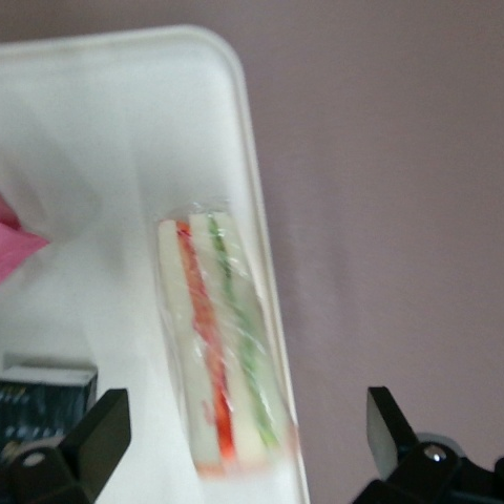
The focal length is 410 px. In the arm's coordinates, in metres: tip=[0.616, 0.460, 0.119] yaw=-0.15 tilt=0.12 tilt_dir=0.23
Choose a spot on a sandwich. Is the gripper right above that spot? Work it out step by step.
Sandwich: pixel (218, 348)
Going straight down, the gripper lands at: (246, 337)
Offset right in the picture ≈ -0.016 m
Offset up in the picture ≈ -0.004 m
Picture right, in the arm's axes = (cos(yaw), sin(yaw)) = (cos(-0.15), sin(-0.15)) = (0.989, -0.149)
Picture up, in the arm's axes = (-sin(yaw), cos(yaw)) = (0.149, 0.989)
Move = offset right * picture right + offset up * picture up = -0.016 * (0.989, -0.149) + (-0.004) * (0.149, 0.989) = (-0.016, -0.002) m
Target = tip + move = (0.616, 0.460) + (-0.016, -0.002) = (0.600, 0.458) m
Distance to move = sqrt((-0.016)^2 + (-0.002)^2) = 0.016 m
Lined up (within 0.02 m)? 0.016 < 0.02, so yes
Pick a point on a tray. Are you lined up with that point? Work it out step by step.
Tray: pixel (127, 63)
Going straight down, the gripper lands at: (246, 337)
Offset right in the picture ≈ -0.067 m
Offset up in the picture ≈ 0.165 m
Picture right, in the arm's axes = (cos(yaw), sin(yaw)) = (cos(-0.15), sin(-0.15)) = (0.989, -0.149)
Picture up, in the arm's axes = (-sin(yaw), cos(yaw)) = (0.149, 0.989)
Move = offset right * picture right + offset up * picture up = -0.067 * (0.989, -0.149) + 0.165 * (0.149, 0.989) = (-0.042, 0.173) m
Target = tip + move = (0.616, 0.460) + (-0.042, 0.173) = (0.574, 0.633) m
Distance to move = sqrt((-0.042)^2 + 0.173^2) = 0.178 m
Lined up (within 0.02 m)? 0.178 >= 0.02, so no
